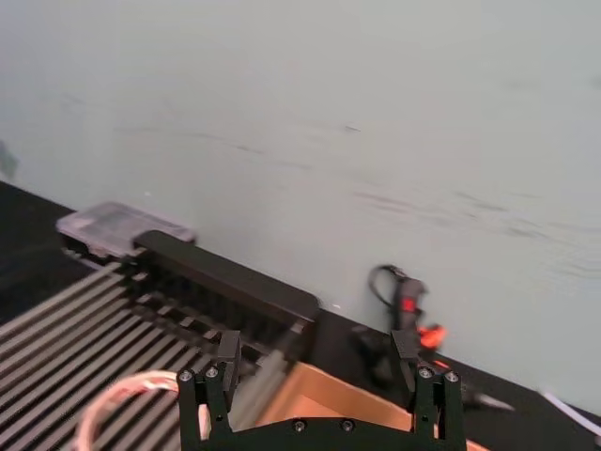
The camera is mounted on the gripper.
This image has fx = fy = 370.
Operator: Give the range difference of the spot at (355, 253) relative to the spot at (299, 71).
Robot: 55 millimeters
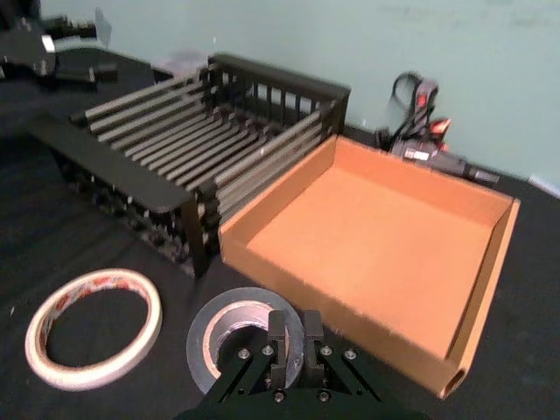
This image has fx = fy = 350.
Operator: Give the range difference of the spot at (266, 46) relative to the spot at (226, 136).
Robot: 77 millimeters
